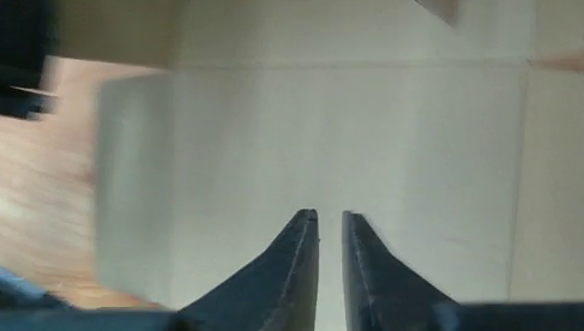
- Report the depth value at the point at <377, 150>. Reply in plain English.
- Around 28.9 cm.
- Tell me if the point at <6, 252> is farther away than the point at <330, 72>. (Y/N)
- Y
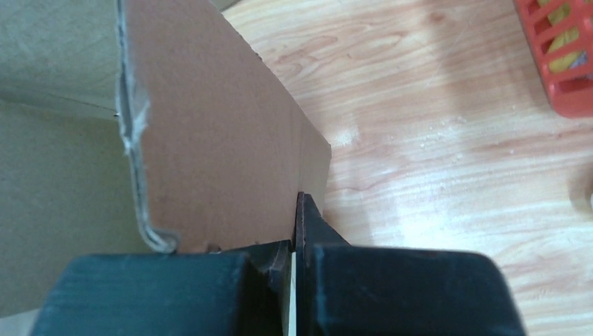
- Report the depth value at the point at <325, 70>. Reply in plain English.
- Around 25.4 cm.
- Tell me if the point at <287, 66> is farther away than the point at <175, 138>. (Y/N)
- Y
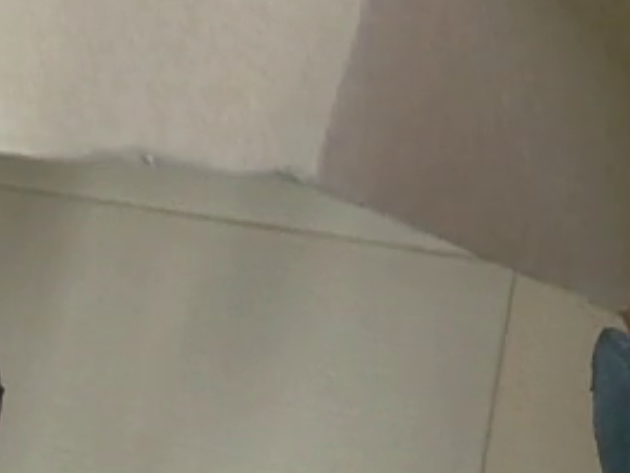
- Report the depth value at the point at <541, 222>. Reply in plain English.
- Around 20.9 cm.
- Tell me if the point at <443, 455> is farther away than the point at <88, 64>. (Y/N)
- Y
